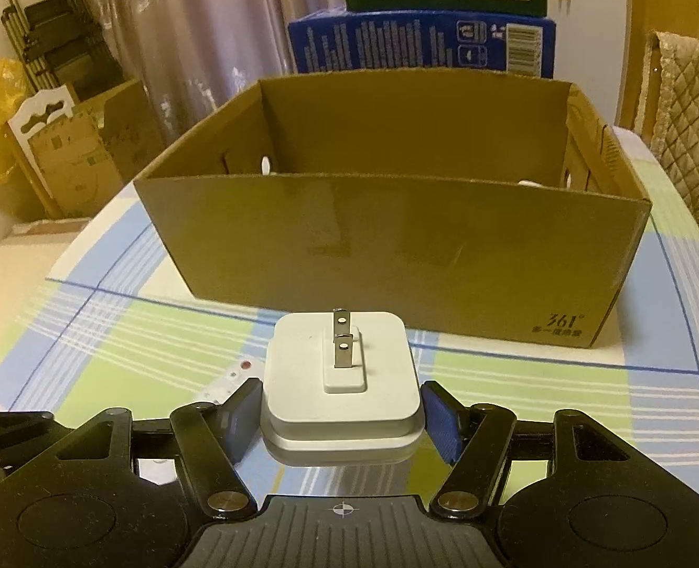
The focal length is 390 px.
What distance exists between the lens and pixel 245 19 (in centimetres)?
124.2

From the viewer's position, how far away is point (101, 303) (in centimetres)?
36.0

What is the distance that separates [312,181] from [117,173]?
1.088m

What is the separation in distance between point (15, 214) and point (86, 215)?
50.7cm

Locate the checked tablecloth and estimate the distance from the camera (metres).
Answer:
(527, 383), 0.242 metres

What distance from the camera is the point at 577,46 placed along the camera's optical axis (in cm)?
63.0

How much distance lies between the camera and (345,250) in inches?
9.61

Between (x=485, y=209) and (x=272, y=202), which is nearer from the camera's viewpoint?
(x=485, y=209)

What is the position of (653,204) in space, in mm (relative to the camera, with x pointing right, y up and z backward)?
(360, 97, -356)

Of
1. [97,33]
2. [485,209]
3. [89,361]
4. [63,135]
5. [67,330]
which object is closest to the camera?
[485,209]

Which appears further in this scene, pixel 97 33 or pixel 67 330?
pixel 97 33

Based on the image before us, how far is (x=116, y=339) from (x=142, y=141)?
3.449ft

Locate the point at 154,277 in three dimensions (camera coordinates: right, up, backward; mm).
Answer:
(-204, 7, -376)

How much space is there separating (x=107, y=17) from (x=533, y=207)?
81.81 inches

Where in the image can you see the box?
(396, 257)

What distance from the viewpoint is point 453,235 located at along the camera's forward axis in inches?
8.31

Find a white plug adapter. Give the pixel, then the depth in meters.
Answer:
(341, 393), 0.121 meters

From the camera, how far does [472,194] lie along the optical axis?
188mm

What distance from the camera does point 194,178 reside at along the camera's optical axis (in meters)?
0.233

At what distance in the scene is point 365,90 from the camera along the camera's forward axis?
367mm
